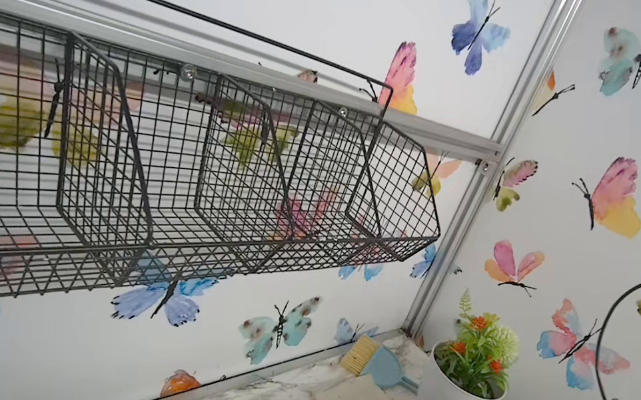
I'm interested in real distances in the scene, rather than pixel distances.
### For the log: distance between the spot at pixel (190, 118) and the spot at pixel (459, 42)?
Roughly 40.6cm in a straight line.

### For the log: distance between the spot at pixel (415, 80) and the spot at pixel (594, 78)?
Roughly 34.0cm in a straight line.

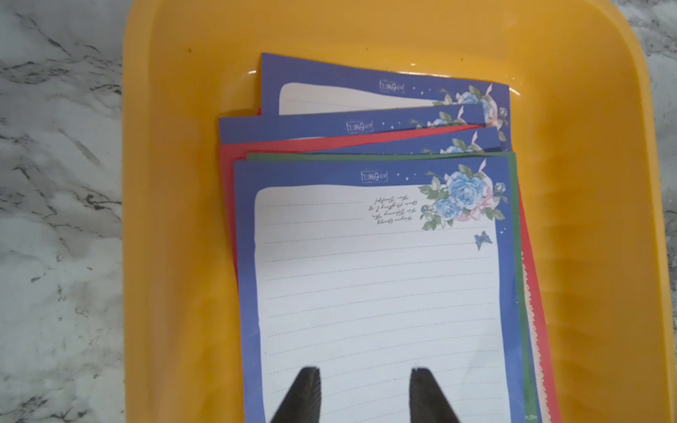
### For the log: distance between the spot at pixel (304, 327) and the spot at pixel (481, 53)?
Roughly 19.1cm in a straight line.

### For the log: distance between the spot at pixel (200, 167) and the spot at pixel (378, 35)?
Roughly 11.8cm in a straight line.

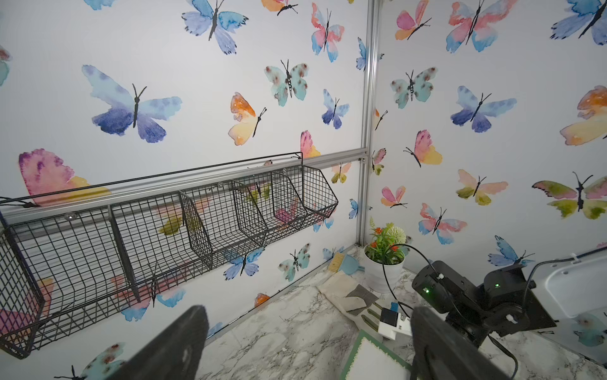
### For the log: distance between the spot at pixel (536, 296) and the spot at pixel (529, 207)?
Roughly 42.3cm in a straight line.

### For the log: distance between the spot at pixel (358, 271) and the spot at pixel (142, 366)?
Roughly 80.7cm in a straight line.

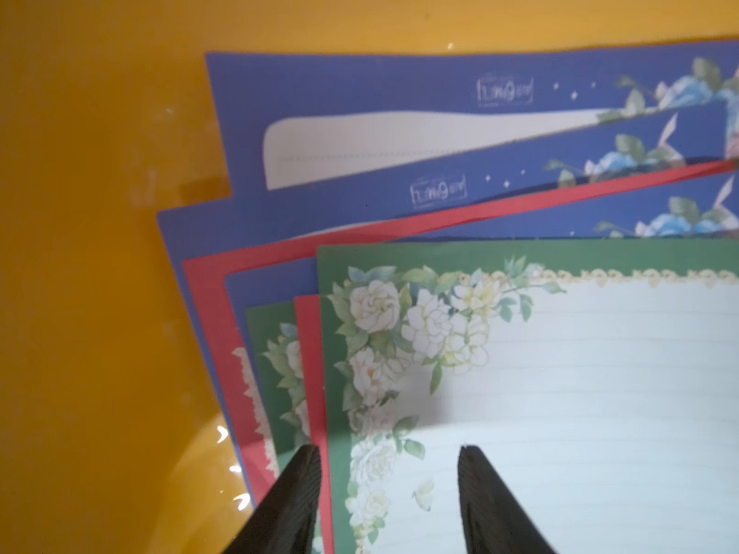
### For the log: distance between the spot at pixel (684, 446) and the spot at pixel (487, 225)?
Roughly 11.2cm in a straight line.

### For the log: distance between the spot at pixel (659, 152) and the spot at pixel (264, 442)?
Roughly 15.5cm in a straight line.

